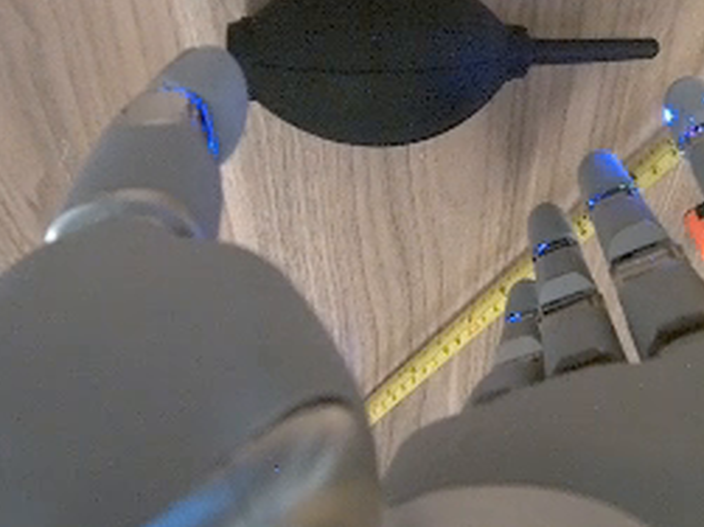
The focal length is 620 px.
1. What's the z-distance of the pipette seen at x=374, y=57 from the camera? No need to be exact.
18 cm.
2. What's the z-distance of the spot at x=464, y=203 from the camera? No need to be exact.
28 cm.
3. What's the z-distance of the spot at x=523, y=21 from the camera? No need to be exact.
21 cm.
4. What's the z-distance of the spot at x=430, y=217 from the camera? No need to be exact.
28 cm.
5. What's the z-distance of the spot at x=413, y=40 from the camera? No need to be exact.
18 cm.
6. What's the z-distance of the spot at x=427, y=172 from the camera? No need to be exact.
26 cm.
